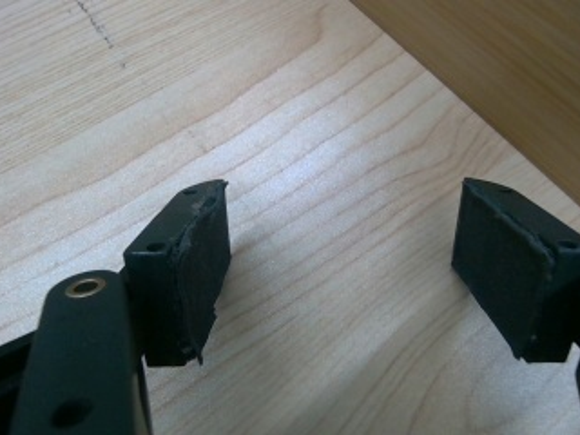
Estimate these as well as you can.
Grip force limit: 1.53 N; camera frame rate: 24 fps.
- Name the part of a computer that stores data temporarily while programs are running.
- RAM
- Which is nearer in depth, point (x=483, y=272) or point (x=256, y=120)? Reply in plain English.
- Point (x=483, y=272) is closer to the camera.
- Using depth, how far is point (x=357, y=374) from point (x=256, y=120)? Reply in plain English.
- Best guess: 0.080m.
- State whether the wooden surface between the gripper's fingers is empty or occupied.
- Empty
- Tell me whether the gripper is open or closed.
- Open
- Could you tell me how far apart point (x=396, y=234) and the spot near (x=568, y=100) really are? Reply in plain English.
- 0.054m
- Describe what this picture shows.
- Two black gripper fingers are held apart over a light wood-grain surface, with a darker brown wooden area in the upper right corner.
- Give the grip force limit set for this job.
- The grip force limit is 1.53 N.
